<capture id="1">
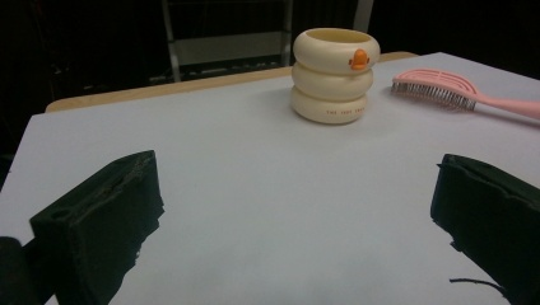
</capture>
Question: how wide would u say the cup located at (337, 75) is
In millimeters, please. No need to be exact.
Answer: approx. 99 millimetres

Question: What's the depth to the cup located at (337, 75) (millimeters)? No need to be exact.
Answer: approx. 313 millimetres

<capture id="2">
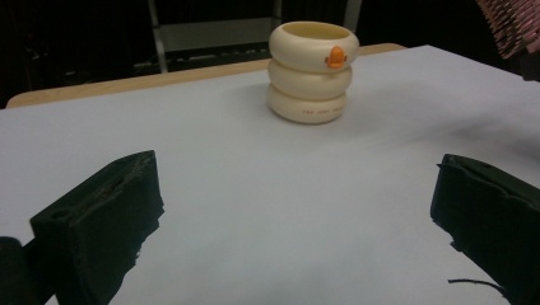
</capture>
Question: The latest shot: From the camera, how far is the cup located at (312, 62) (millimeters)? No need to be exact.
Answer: approx. 287 millimetres

